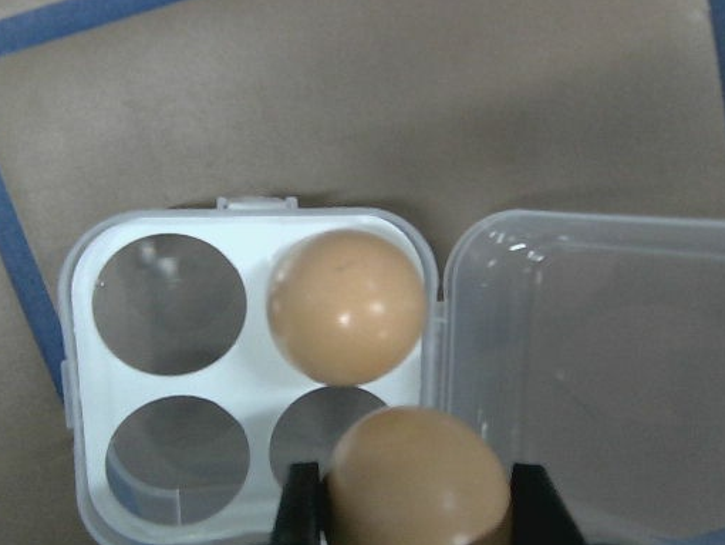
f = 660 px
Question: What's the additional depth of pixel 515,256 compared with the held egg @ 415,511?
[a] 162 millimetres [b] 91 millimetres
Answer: [b]

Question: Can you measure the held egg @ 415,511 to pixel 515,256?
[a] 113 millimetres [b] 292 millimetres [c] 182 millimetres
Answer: [a]

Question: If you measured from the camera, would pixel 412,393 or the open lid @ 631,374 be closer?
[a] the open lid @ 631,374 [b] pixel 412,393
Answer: [b]

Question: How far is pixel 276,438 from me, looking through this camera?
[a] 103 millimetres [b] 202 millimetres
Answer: [b]

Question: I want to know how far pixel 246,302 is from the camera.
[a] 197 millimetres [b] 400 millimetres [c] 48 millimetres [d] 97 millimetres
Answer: [a]

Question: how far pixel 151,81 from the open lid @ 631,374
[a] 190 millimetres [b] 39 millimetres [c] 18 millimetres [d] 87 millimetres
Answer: [a]

